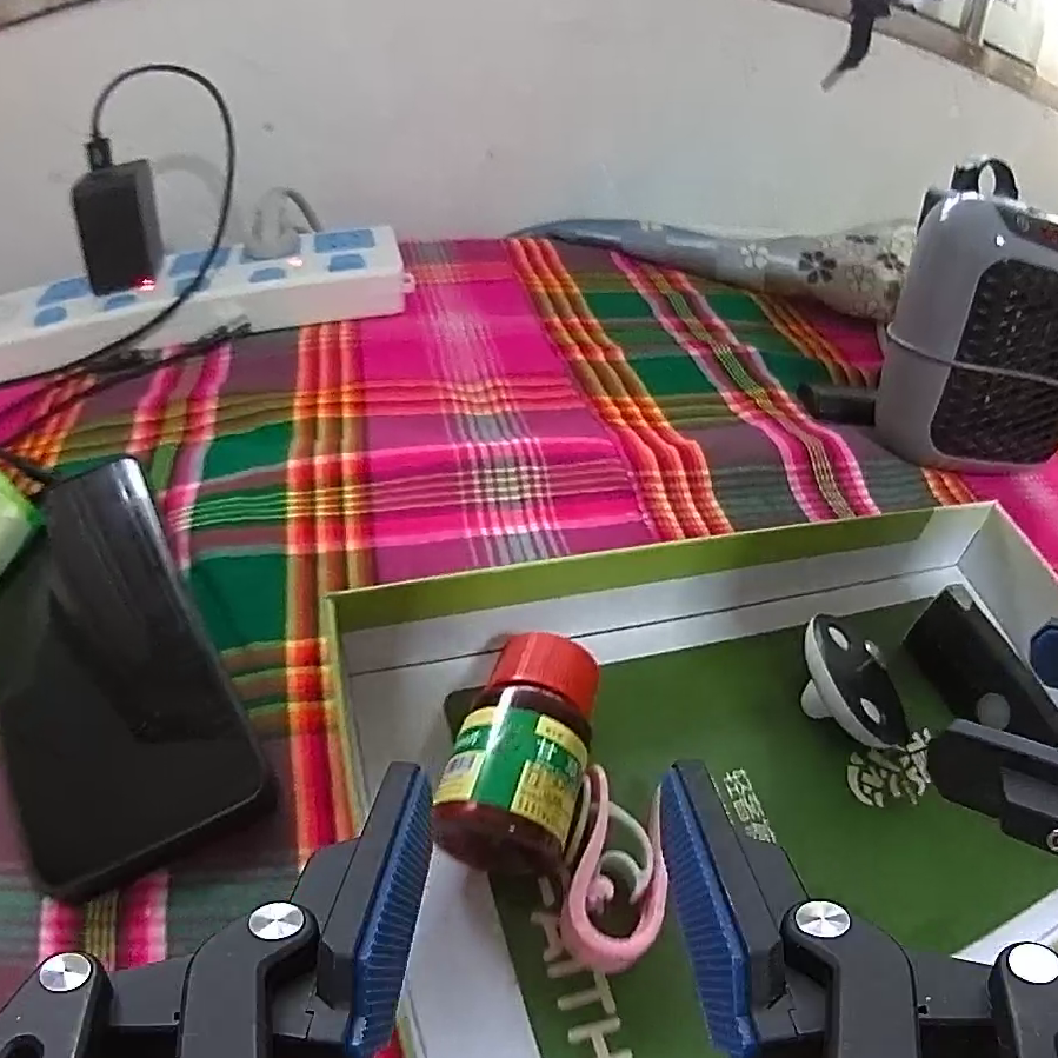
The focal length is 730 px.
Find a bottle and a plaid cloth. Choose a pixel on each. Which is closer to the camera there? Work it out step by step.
Bottle: pixel (506, 794), depth ~ 14.8 cm
Plaid cloth: pixel (545, 401), depth ~ 30.6 cm
Comparison: 14.8 < 30.6
Answer: bottle
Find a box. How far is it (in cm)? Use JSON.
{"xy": [408, 646], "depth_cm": 19.7}
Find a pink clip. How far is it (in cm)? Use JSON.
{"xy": [591, 885], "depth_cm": 15.0}
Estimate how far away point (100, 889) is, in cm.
14.7
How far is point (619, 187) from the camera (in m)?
0.436
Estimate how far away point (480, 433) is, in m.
0.283
